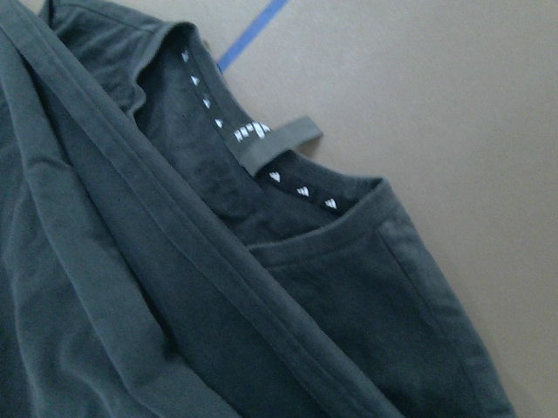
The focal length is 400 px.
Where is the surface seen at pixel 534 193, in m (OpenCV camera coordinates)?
(0.129, -0.007, 0.204)

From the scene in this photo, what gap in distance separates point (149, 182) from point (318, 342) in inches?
5.83

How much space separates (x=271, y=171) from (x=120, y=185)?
111 millimetres

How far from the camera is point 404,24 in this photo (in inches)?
9.41

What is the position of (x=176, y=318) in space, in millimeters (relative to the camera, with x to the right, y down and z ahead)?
(-65, 69, 252)

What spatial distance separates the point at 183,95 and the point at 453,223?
0.636 feet

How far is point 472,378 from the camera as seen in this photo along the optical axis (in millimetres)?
196

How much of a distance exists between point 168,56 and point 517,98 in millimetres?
227

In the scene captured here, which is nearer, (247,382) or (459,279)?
(459,279)

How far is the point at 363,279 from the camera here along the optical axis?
0.712 ft

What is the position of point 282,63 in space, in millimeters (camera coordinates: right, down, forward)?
(1, -94, 263)

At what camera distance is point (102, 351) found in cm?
25.7

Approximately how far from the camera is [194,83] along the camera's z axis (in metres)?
0.28

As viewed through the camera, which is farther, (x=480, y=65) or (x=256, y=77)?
(x=256, y=77)

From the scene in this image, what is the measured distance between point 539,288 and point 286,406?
0.477 feet

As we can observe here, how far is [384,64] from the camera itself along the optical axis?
24.0 centimetres

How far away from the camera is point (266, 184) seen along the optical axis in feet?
0.81

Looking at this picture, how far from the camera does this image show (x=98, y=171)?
291 millimetres

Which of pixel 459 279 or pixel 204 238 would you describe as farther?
pixel 204 238

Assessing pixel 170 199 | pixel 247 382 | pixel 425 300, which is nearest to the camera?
pixel 425 300

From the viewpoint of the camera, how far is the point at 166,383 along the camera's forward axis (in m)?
0.24

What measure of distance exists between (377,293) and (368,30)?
157 mm

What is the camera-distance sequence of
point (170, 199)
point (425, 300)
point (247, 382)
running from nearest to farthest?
1. point (425, 300)
2. point (247, 382)
3. point (170, 199)
